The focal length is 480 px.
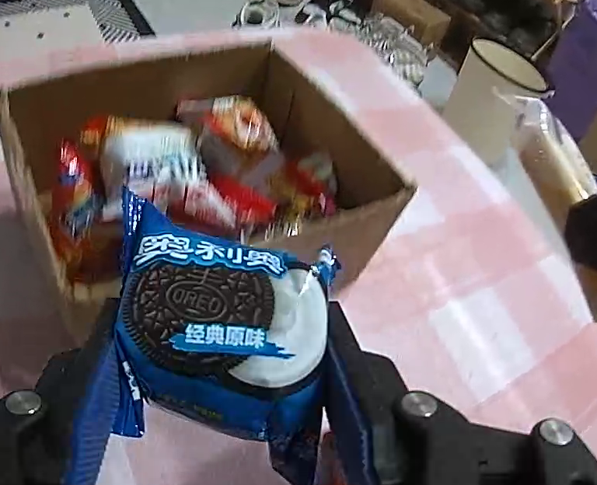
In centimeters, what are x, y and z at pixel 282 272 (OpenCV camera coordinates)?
(-0.4, 0.7, 12.0)

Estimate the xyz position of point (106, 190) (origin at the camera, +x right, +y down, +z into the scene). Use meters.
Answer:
(-0.106, -0.028, 0.250)

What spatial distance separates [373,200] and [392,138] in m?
0.188

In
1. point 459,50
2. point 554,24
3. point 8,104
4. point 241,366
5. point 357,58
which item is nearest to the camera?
point 241,366

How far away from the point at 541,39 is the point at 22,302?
1631 millimetres

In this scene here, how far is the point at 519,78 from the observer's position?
1167mm

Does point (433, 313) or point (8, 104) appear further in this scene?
point (433, 313)

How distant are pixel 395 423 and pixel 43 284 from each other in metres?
0.267

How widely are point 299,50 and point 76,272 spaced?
0.406 meters

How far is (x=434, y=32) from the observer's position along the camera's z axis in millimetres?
1469

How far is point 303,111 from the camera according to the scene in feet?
1.096

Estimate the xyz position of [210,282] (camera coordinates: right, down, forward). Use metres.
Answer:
(-0.021, 0.010, 0.116)

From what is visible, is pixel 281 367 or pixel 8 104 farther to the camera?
pixel 8 104

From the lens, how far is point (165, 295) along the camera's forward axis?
4.41 inches

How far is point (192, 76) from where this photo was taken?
1.012ft

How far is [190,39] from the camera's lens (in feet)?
1.651

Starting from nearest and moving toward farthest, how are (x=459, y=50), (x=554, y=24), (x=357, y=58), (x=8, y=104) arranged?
(x=8, y=104), (x=357, y=58), (x=554, y=24), (x=459, y=50)

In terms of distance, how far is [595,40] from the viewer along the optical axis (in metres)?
1.109

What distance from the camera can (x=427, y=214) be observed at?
413 mm

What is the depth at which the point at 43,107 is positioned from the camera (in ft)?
0.840

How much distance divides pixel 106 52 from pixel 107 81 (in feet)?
0.739

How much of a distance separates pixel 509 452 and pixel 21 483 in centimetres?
8.3

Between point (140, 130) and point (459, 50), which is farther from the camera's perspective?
point (459, 50)
